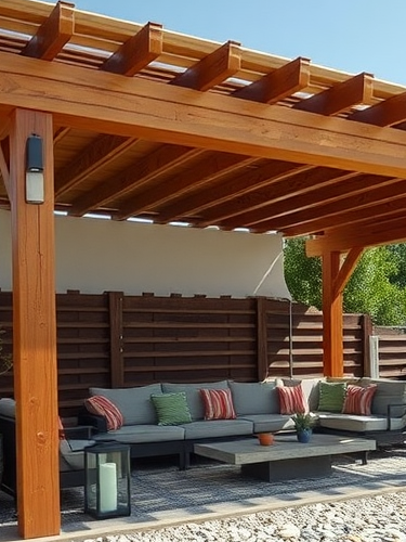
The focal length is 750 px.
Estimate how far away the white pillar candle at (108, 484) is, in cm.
536.3
